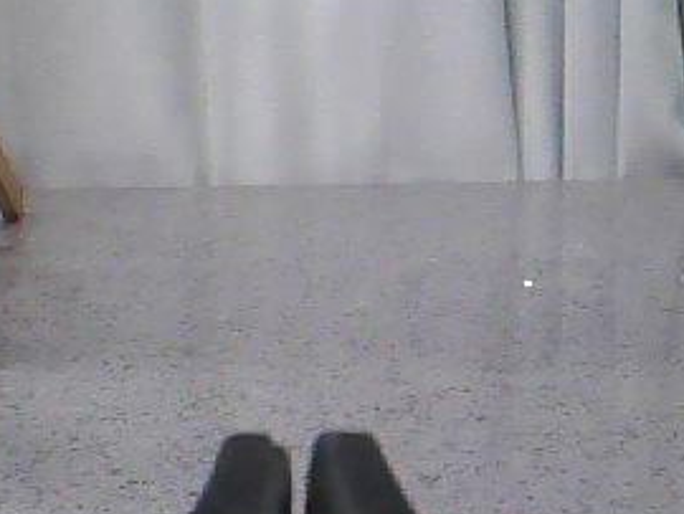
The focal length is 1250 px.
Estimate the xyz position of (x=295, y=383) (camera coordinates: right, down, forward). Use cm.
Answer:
(-1.8, 4.8, 48.1)

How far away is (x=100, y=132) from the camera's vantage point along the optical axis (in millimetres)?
780

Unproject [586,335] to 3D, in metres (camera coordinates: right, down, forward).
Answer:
(0.101, 0.032, 0.523)

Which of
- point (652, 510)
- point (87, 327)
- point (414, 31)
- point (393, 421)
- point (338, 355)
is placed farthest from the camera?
point (414, 31)

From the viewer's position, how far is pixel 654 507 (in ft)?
1.257

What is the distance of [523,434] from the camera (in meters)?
0.433

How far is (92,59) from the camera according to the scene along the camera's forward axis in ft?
2.507

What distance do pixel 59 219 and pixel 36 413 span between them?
276 mm

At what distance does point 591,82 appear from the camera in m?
0.758

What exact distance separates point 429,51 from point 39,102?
0.245 meters

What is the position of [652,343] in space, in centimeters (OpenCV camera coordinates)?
(12.4, 3.4, 51.2)

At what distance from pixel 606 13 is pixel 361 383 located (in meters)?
0.359

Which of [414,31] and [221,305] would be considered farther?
[414,31]

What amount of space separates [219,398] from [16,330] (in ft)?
0.400

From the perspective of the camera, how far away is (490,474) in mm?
405

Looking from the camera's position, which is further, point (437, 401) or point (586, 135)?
point (586, 135)

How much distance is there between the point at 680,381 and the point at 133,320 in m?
0.232

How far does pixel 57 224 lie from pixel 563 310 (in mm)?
307

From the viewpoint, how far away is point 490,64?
763 mm

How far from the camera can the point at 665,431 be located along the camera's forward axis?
0.432m

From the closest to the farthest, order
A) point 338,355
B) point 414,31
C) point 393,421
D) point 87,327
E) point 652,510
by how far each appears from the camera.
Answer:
point 652,510
point 393,421
point 338,355
point 87,327
point 414,31

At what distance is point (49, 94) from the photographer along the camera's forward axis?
2.523 ft

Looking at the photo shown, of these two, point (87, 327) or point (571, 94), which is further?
point (571, 94)
